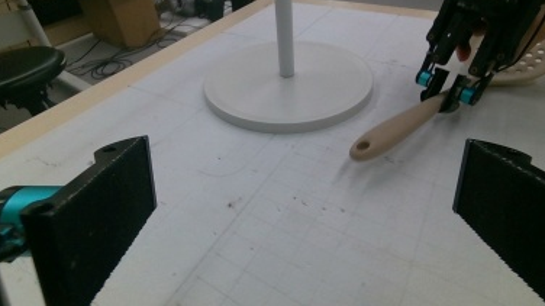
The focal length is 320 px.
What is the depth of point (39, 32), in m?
1.616
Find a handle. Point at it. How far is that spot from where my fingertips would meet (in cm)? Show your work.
Where the fingertips would meet: pixel (299, 152), depth ≈ 11.4 cm
Handle: pixel (386, 135), depth ≈ 27.1 cm
Forward = object depth - fingertip depth = 27.1 - 11.4 = 15.7 cm
Right of the fingertips ≈ 8.8 cm
Down from the fingertips ≈ -0.4 cm
Total distance = √(forward² + right² + down²) = √(15.7² + 8.8² + (-0.4)²) = 18.0 cm
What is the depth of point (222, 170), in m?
0.290
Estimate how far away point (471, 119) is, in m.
0.325
